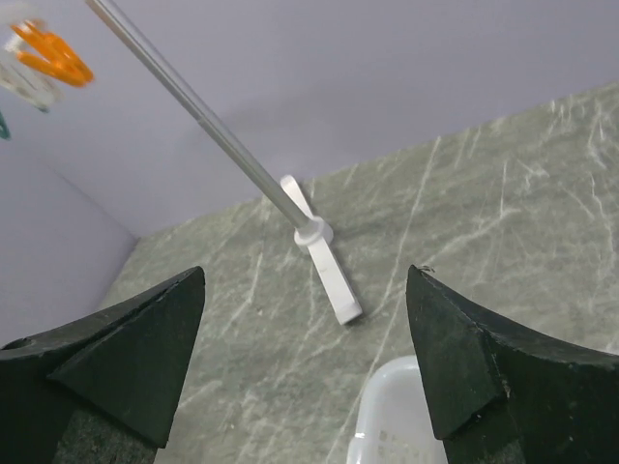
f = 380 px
Who is nearer to the camera, the surface at (135,233) or the orange clip at (53,53)?

The orange clip at (53,53).

How far is the surface at (165,192) from where the picture was taken in centimetres?

87.3cm.

the depth at the surface at (49,233) in centimetres?

85.4cm.

From where the camera stands, is the surface at (312,190) or the surface at (600,183) closer?

The surface at (600,183).

How far from the camera would you say the surface at (59,23) is in centimetres?

61.0cm.

what is distance of the surface at (78,340) to the camera
Report lengths in centimetres.

7.8cm.

